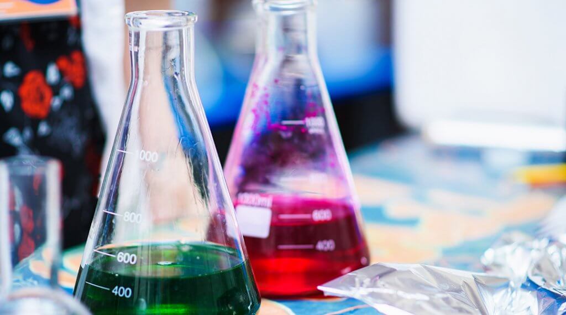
How wide is the flask neck at pixel (162, 54) from the gripper's point of view? Measure in millimetres.
Approximately 48 millimetres.
how far between the pink liquid at pixel (305, 246) and the flask neck at pixel (162, 54)
Measure in millimetres.
Around 209 millimetres, point to point.
Tell me the width of the white label on flask in the real world. Measure in millimetres.
34 millimetres or so.
The pink liquid at pixel (305, 246) is how far from the camera? Measure in millimetres.
862 millimetres from the camera.
What is the true length of the flask mouth at pixel (160, 19), not its size in pixels? Measure in millimetres.
I'd say 52 millimetres.
what depth is the white label on flask at
Measure in millimetres.
872 millimetres.
